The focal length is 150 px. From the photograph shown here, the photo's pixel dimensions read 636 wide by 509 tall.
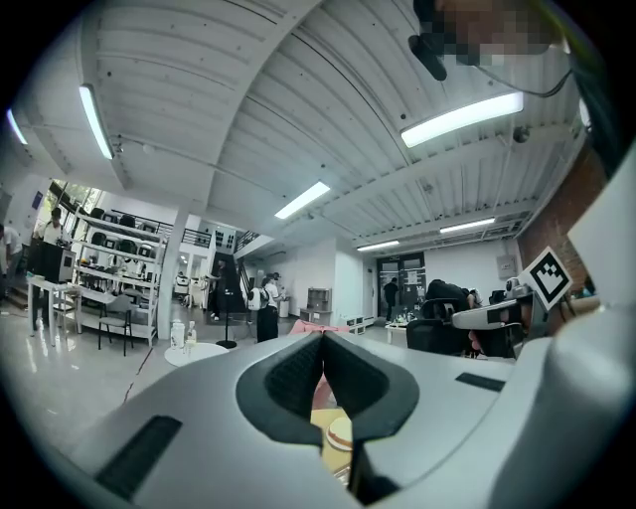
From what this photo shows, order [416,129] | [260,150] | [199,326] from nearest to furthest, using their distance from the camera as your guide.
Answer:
1. [416,129]
2. [260,150]
3. [199,326]

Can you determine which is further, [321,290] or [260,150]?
[321,290]

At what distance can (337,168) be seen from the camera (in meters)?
1.968

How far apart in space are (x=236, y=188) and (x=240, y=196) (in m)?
0.259

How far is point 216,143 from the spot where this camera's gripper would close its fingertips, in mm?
2194

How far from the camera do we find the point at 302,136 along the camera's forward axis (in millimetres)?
1490

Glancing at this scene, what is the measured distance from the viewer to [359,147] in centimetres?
159.4

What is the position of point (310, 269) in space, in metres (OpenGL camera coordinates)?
(-0.293, -0.438, -4.655)

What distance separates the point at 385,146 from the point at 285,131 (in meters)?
1.204

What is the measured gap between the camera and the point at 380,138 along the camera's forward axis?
143.0cm

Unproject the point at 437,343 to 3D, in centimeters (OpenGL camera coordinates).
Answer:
(77.3, -57.5, -75.1)

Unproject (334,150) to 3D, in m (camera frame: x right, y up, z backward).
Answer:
(0.184, 1.340, -1.673)

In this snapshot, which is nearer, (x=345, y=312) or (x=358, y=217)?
(x=358, y=217)

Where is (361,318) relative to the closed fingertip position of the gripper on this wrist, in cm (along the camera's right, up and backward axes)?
(116.7, -173.4, -390.0)

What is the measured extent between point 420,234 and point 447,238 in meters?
0.847

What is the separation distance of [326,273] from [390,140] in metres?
3.405

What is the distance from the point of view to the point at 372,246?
12.619 feet

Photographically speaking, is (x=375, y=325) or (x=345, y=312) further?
(x=375, y=325)

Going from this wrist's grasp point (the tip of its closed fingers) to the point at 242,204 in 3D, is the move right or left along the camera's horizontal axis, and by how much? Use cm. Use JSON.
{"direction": "left", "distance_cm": 167.2}

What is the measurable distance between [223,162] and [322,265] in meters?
3.416

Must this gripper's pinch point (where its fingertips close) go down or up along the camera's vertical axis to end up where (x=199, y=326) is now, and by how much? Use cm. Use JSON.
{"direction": "down", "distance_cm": 146.5}

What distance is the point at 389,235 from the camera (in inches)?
152.05

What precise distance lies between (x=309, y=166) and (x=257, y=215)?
2.023 metres

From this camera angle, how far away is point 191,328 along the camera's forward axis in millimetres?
939

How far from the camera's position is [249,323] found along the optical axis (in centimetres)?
329.7

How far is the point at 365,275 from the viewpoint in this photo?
4876mm

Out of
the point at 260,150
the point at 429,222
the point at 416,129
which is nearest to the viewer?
the point at 416,129
